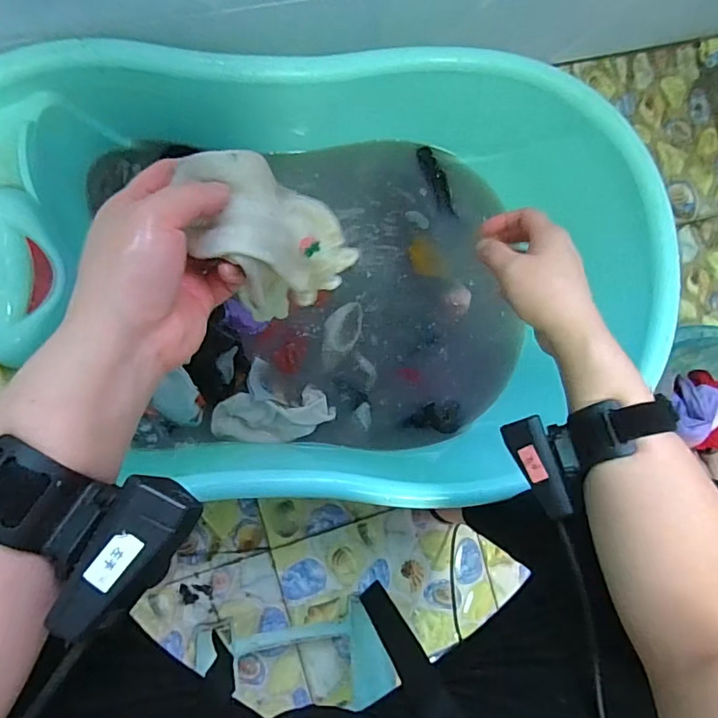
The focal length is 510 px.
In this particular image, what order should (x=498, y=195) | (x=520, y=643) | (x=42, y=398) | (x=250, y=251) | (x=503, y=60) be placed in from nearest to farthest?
(x=42, y=398) < (x=250, y=251) < (x=520, y=643) < (x=503, y=60) < (x=498, y=195)

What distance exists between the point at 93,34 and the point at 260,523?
59.7 centimetres

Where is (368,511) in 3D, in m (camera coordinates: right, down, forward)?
(0.013, 0.220, 0.730)

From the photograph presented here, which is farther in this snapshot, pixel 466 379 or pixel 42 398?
pixel 466 379

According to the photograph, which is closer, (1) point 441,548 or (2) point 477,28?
(2) point 477,28

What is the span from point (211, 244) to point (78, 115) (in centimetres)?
38.2

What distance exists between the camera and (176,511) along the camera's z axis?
0.220 meters

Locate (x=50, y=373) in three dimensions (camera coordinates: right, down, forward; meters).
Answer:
(-0.132, 0.006, 0.216)

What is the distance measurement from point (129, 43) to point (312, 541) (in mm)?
628

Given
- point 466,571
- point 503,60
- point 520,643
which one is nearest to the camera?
point 520,643

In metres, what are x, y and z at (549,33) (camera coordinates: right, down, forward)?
(0.261, -0.446, 0.694)

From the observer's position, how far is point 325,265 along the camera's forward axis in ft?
1.086

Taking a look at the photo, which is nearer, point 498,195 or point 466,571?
point 498,195

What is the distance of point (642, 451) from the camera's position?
0.304 meters

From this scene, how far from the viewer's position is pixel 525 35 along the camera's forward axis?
682 millimetres

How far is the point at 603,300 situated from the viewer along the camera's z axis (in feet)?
1.952

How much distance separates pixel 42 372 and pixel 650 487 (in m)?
0.319

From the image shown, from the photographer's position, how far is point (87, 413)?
221 millimetres

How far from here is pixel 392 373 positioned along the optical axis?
0.656 meters

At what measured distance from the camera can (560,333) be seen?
33.4cm

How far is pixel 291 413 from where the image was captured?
0.610m

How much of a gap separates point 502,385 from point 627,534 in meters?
0.377

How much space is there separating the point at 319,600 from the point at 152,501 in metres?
0.573
